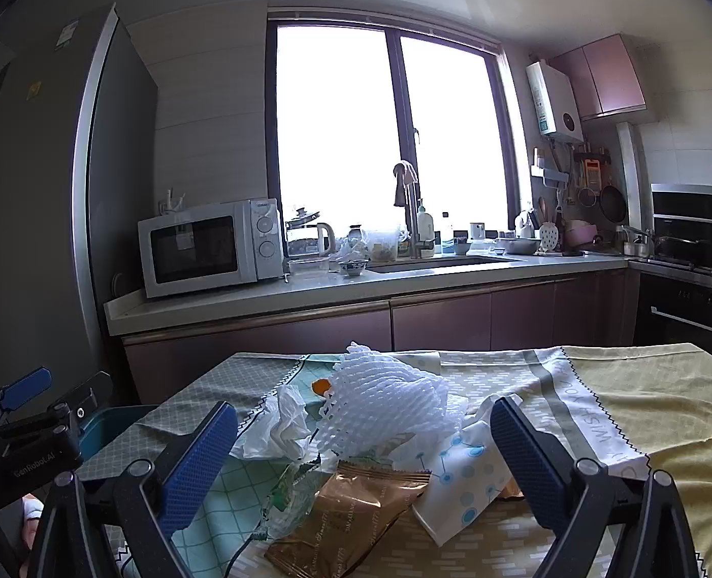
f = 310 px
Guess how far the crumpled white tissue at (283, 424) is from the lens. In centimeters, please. It's roughly 26.3cm from the lens.
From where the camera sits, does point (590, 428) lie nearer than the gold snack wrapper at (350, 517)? No
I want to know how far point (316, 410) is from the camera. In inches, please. Roughly 14.4in from the viewpoint.
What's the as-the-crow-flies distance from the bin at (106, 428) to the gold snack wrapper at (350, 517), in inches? It's about 22.2in.
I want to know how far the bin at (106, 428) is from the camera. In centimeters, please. It's roughly 42.1cm from the lens.
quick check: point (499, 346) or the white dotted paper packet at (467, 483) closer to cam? It looks like the white dotted paper packet at (467, 483) is nearer.
